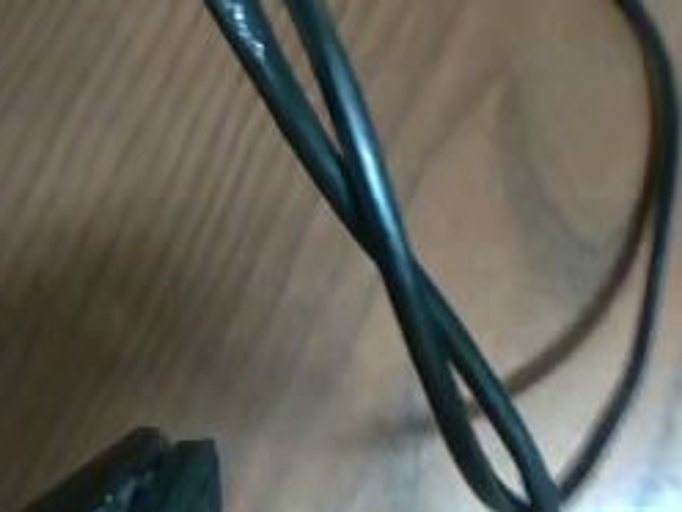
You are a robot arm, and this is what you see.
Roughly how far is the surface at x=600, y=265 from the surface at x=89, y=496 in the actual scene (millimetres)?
165
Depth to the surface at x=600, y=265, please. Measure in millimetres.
220
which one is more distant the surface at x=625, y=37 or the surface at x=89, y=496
surface at x=625, y=37
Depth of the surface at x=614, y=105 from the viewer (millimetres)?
231
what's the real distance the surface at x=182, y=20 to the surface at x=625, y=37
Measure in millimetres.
118
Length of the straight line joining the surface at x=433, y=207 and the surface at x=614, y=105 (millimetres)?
59
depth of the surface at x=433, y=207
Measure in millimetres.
218
